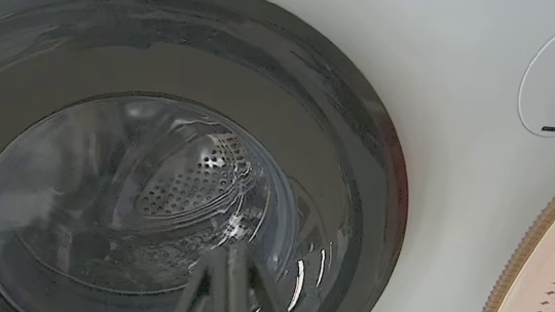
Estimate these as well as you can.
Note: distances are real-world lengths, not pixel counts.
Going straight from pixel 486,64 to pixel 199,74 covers 27.6 centimeters.
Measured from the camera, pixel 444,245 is 59.3 centimeters away.
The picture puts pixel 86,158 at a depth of 49.1 centimeters.
